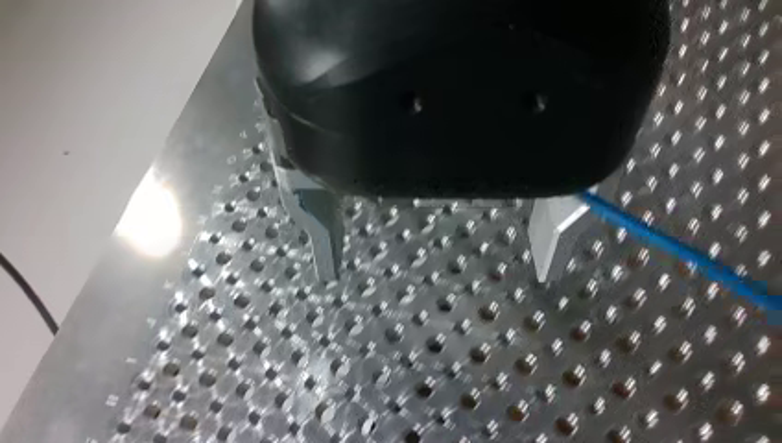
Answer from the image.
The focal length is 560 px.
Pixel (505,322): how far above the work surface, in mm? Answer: 0
